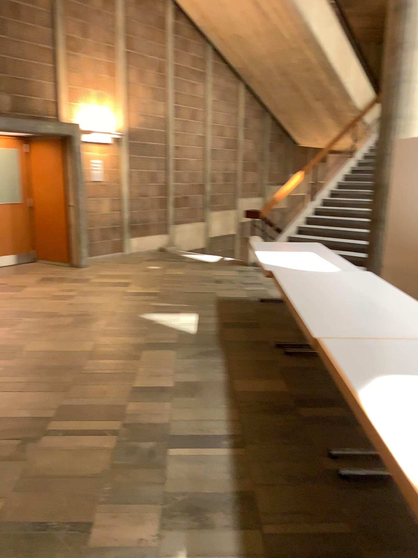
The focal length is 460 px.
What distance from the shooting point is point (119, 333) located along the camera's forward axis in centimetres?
448

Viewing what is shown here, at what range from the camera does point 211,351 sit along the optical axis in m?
4.11

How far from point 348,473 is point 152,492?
1025mm

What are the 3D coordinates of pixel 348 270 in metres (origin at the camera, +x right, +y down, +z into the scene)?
(1.25, -0.02, 4.13)

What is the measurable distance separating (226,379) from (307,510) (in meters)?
1.44

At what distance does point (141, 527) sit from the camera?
206 centimetres

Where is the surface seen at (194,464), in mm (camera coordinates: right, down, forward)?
(-78, 1034, 2506)

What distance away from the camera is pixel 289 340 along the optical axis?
437cm

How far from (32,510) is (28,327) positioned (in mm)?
2708

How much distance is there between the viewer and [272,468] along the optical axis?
2482 millimetres

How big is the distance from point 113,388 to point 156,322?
1486mm

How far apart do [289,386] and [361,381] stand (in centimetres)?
167

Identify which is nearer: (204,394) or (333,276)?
(204,394)

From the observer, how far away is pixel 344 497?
227 centimetres

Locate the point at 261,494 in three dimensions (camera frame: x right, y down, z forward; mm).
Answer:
(262, 1092, 2281)

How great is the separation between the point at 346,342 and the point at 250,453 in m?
0.87

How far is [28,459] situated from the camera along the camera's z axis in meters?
2.52

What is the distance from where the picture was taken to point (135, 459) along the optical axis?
2531 mm

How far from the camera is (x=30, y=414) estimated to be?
2.98 metres
